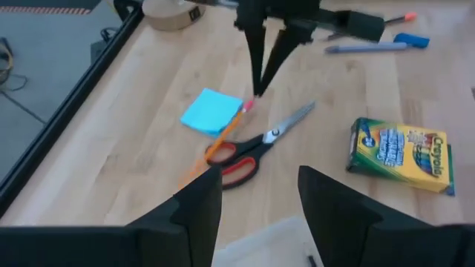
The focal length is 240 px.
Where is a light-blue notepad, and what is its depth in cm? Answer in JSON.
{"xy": [211, 111], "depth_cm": 38.1}
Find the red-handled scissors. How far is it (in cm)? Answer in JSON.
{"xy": [238, 155], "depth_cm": 33.5}
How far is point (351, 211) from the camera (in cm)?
6.6
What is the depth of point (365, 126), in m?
0.308
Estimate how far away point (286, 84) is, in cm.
39.9
